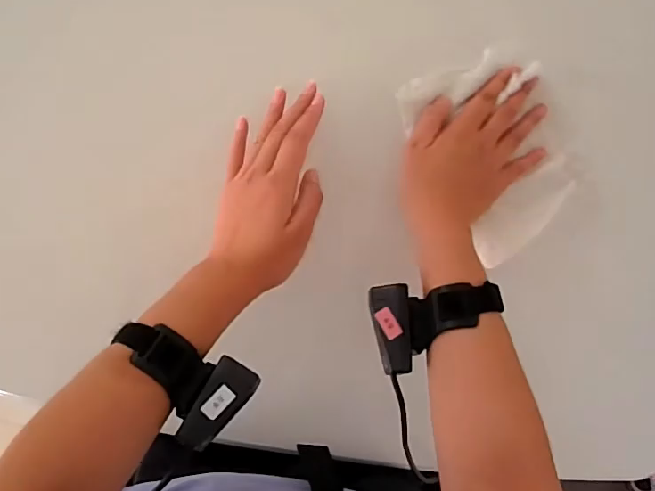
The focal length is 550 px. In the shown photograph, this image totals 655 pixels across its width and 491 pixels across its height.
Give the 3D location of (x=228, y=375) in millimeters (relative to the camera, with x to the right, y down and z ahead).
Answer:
(-67, 89, 363)

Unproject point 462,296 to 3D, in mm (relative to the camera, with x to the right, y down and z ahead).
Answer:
(101, 37, 397)

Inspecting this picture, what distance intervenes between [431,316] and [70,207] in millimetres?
731

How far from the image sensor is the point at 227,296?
14.93 inches

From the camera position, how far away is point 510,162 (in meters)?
0.474

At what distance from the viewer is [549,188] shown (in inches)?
19.01

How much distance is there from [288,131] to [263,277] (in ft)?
0.364

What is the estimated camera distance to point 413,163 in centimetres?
44.5

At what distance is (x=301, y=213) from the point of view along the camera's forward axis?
1.312ft

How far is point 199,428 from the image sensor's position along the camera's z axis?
35.3 cm

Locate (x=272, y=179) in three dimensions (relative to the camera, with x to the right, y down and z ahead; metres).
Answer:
(-0.039, -0.048, 0.391)

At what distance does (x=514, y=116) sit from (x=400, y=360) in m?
0.239

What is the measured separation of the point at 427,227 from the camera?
0.436 metres

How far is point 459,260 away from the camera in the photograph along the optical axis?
43.3cm

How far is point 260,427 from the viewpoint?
53.1 centimetres
